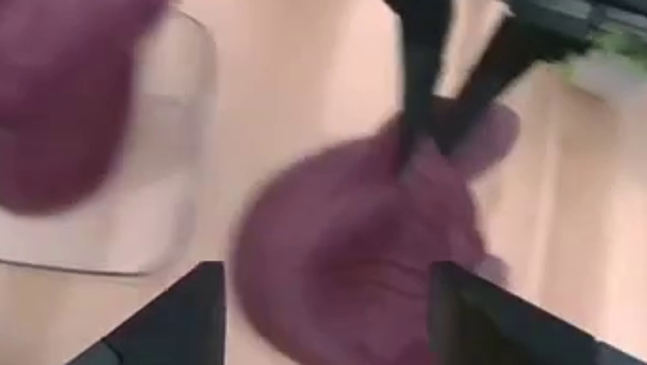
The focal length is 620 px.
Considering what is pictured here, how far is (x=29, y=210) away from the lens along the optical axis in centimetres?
42.2

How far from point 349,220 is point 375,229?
1.6 centimetres

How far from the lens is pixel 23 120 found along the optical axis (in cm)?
35.7

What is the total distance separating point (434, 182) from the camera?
228 mm

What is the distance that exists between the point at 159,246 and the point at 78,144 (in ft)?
0.31

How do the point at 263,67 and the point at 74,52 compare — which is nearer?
the point at 74,52

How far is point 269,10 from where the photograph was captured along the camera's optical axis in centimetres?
50.8

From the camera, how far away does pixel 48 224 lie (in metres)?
0.43

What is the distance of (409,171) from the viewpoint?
232 mm

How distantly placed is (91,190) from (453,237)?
29.2 cm

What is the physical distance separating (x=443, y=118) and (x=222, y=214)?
255 millimetres

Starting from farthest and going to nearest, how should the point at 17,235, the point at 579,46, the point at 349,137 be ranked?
the point at 349,137, the point at 17,235, the point at 579,46

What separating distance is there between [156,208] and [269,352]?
13.3 centimetres

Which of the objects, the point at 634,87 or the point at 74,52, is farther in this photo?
the point at 634,87

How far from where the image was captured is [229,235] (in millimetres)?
446

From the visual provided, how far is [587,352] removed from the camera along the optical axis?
75 millimetres

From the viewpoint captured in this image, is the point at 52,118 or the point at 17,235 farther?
the point at 17,235

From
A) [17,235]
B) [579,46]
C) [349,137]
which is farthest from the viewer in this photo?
[349,137]

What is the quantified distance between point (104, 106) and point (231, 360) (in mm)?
193

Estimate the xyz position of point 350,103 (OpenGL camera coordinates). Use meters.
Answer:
(0.020, 0.063, -0.493)

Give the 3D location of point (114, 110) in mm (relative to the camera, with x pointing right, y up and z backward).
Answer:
(-140, 48, -396)

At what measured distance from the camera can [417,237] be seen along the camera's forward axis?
0.24 meters

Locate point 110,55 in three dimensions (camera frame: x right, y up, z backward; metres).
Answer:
(-0.128, 0.076, -0.356)
